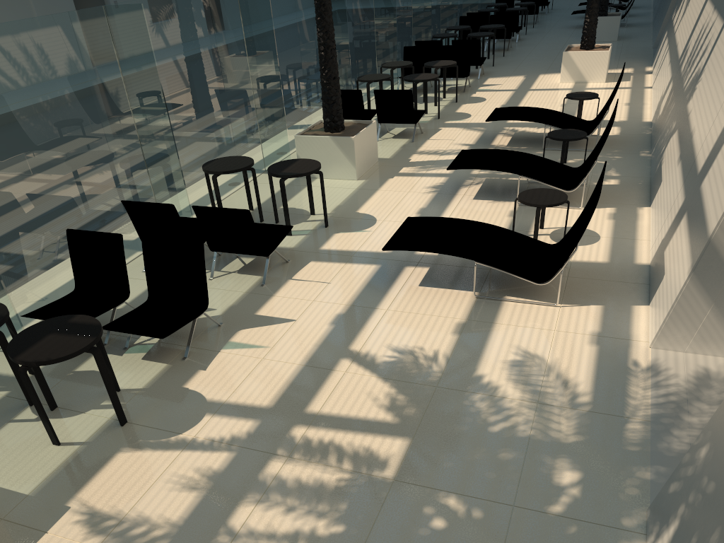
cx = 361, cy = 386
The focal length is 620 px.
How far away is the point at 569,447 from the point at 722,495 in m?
1.54

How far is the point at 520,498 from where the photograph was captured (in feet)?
13.4

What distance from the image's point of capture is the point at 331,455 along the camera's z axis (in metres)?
4.53

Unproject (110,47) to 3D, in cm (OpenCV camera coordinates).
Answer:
(-278, -375, 682)

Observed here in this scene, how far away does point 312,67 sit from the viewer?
1126cm

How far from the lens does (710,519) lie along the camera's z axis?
2.95 m

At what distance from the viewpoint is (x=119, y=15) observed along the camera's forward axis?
6.64 m

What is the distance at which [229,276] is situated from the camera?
7.12 metres

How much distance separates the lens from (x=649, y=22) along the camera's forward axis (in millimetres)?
21176

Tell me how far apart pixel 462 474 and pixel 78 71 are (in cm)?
581

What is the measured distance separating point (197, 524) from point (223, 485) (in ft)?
1.21

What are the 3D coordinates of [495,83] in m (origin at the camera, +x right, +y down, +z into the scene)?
(3.18, -7.22, 14.72)

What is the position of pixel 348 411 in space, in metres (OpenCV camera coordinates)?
(-0.10, 0.20, 4.94)

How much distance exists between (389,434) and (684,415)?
222cm

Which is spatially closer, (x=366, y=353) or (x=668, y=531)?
(x=668, y=531)

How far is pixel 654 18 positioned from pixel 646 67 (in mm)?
8314

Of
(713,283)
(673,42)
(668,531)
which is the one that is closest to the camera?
(668,531)

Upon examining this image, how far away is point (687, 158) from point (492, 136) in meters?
5.00

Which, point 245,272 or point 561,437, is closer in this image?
point 561,437

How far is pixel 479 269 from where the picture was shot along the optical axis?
682 cm

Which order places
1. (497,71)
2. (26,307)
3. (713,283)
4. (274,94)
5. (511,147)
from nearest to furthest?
(713,283) → (26,307) → (274,94) → (511,147) → (497,71)

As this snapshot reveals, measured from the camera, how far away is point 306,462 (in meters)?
4.50

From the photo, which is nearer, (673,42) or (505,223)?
(505,223)
